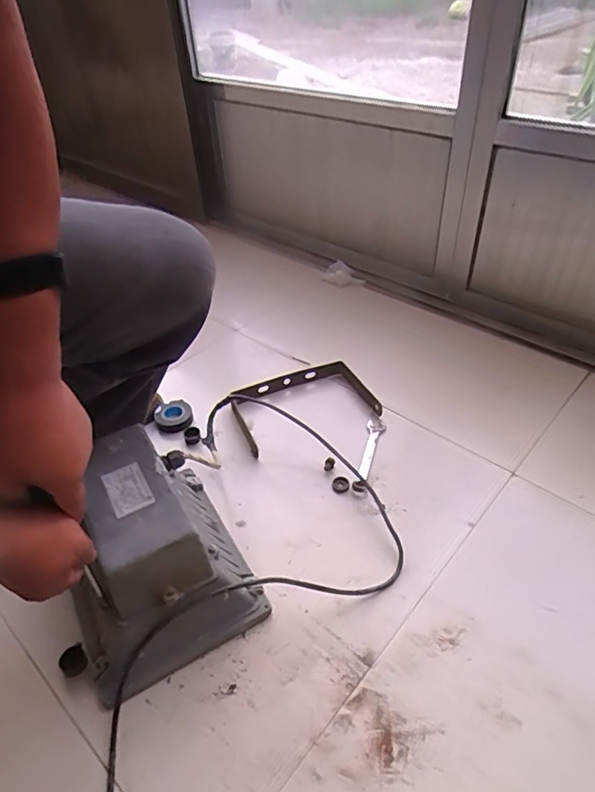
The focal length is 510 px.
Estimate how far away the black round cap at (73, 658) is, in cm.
55.4
